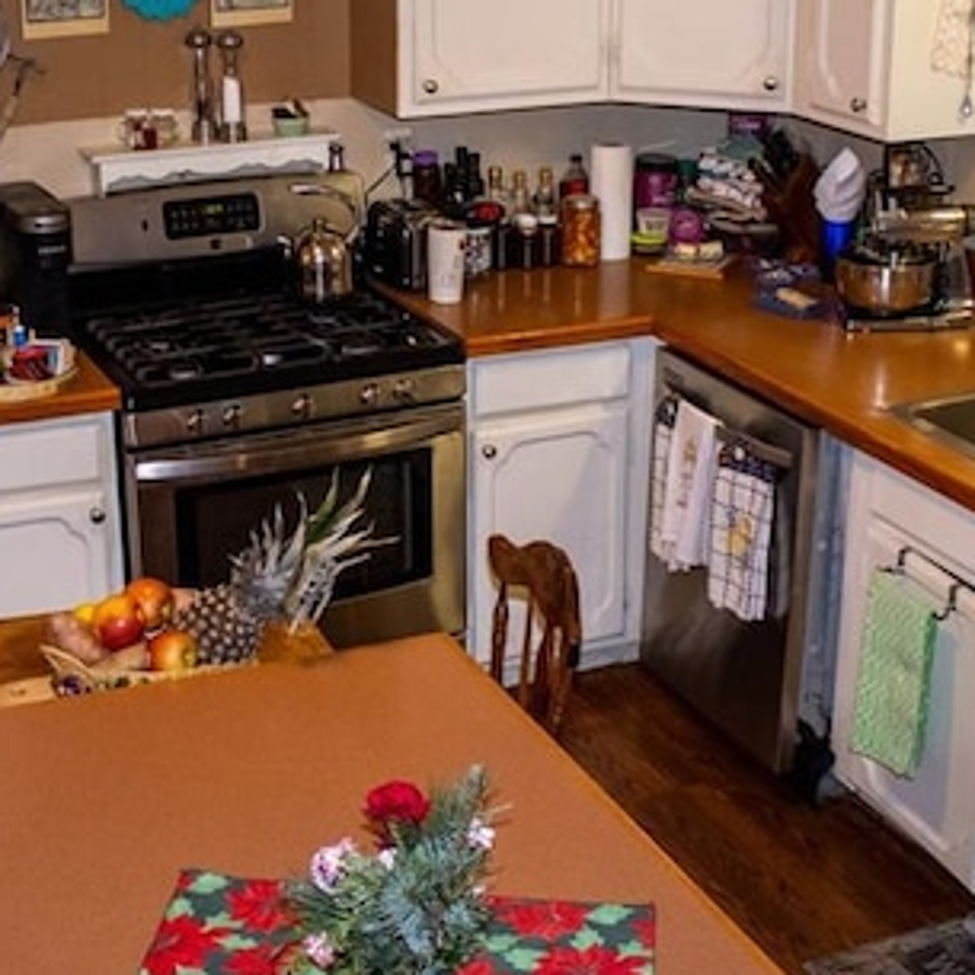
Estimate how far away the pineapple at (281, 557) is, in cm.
287.9
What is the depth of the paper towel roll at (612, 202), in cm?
503.9
